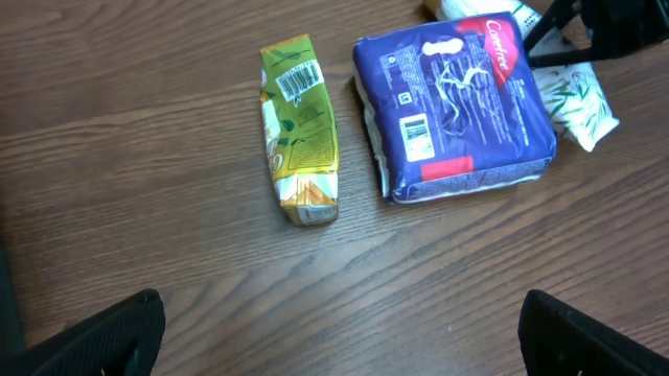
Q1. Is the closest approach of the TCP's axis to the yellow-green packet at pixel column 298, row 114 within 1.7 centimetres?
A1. No.

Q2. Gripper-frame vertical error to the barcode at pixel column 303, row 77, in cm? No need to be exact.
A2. Up: 4 centimetres.

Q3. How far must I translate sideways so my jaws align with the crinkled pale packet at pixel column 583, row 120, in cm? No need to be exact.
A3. Right: 20 centimetres.

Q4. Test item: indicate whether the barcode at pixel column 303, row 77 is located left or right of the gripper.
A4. Left.

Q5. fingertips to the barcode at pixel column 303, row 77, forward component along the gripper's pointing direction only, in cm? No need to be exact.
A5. 18 centimetres.

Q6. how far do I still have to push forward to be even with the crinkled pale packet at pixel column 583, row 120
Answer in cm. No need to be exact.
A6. 19 centimetres.

